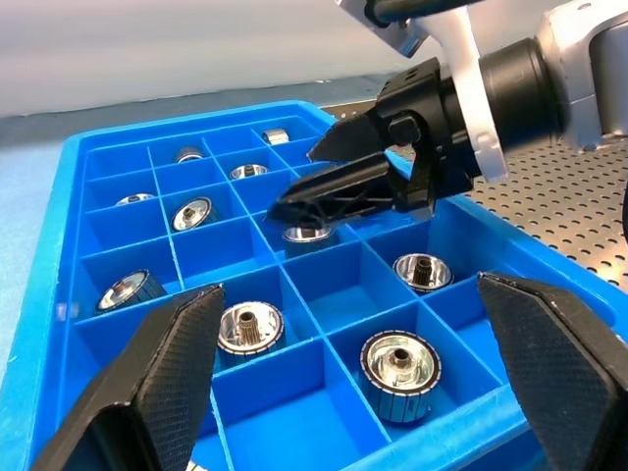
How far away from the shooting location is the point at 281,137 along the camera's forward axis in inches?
15.42

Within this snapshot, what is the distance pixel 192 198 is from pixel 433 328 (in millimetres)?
196

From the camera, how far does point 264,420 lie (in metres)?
0.197

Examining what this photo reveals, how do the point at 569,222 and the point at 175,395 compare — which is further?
the point at 569,222

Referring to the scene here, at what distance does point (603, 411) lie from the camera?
6.1cm

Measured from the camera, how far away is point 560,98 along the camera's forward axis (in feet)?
0.523

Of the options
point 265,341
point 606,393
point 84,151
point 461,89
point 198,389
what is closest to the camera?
point 606,393

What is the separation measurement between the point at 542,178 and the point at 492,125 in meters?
0.330

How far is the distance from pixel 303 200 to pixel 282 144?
0.163m

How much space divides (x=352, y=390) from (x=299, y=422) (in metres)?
0.042

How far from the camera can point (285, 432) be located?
19.2 centimetres

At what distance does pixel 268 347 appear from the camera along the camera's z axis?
0.672 ft

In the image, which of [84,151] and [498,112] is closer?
[498,112]

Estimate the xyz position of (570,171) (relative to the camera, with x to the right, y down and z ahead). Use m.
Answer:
(0.304, -0.081, 0.452)

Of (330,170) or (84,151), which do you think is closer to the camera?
(330,170)

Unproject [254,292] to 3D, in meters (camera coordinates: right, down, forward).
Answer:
(-0.035, 0.032, 0.232)

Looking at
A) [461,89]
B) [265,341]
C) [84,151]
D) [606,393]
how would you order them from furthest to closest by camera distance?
[84,151] > [265,341] > [461,89] > [606,393]

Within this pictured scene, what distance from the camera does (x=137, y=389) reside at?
6.1 centimetres

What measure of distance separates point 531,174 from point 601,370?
1.470ft

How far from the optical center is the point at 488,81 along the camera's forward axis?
164mm

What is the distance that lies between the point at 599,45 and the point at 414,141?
79 mm

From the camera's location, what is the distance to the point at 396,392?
0.592ft

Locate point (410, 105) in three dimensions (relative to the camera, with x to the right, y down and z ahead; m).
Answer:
(0.046, -0.064, 0.184)
